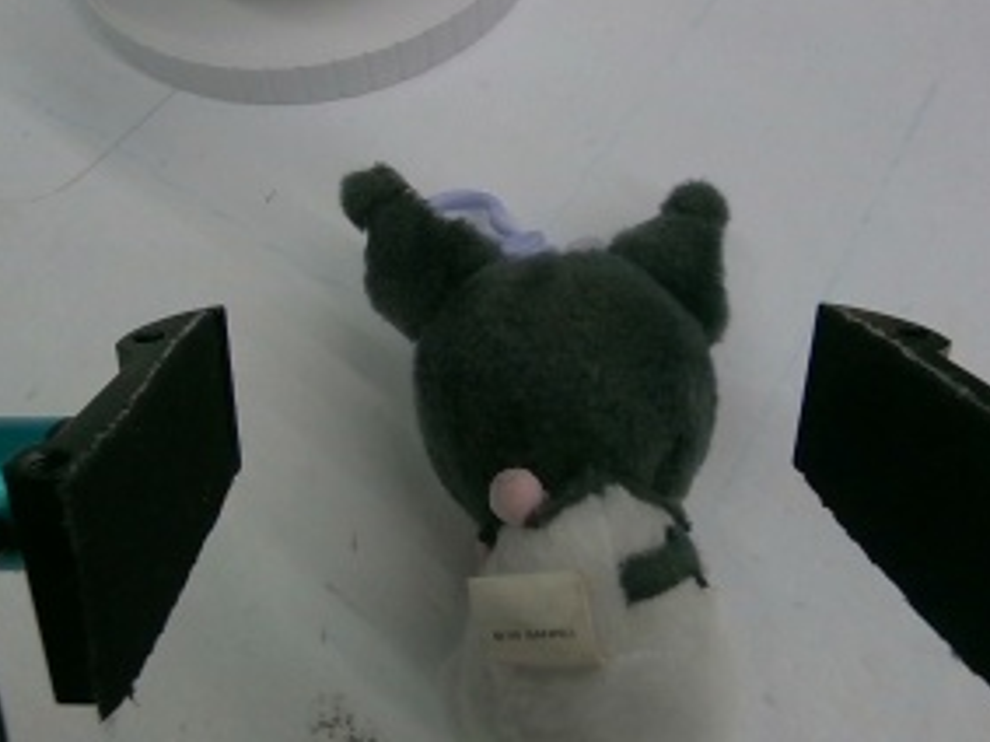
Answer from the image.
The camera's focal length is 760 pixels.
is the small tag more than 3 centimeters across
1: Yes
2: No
2
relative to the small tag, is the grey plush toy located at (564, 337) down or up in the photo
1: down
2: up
2
